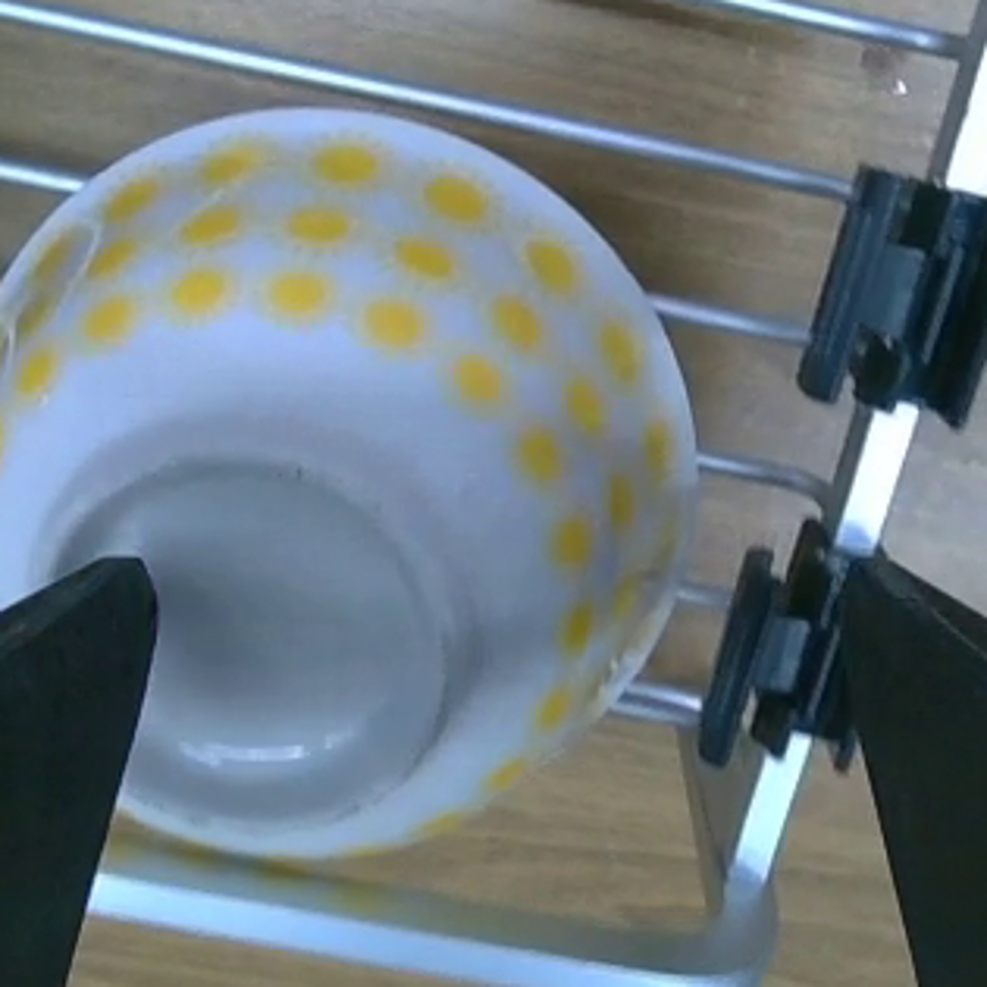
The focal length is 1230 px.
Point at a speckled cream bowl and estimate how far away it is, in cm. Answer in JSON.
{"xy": [318, 361], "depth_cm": 14.8}
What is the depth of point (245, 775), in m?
0.16
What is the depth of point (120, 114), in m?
0.23
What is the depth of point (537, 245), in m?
0.17
